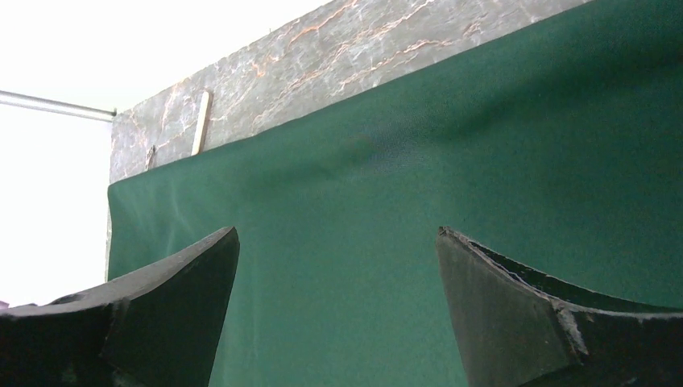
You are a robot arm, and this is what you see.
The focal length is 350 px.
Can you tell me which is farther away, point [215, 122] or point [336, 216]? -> Point [215, 122]
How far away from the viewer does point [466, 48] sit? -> 0.207 metres
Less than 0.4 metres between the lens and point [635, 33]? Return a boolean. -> True
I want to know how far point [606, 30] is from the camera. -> 0.160 metres
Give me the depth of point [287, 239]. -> 0.303 metres
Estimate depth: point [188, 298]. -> 0.100 metres
